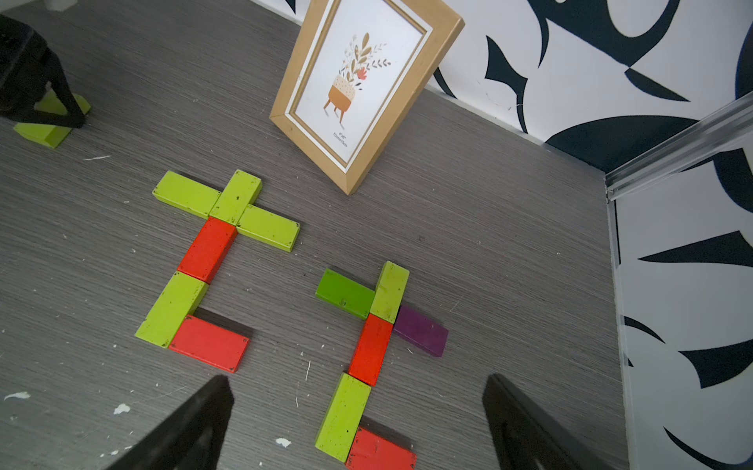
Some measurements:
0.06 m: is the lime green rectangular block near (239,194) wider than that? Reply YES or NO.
NO.
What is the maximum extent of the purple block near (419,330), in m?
0.059
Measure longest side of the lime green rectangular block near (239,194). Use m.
0.057
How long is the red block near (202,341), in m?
0.060
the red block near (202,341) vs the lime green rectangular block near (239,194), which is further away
lime green rectangular block
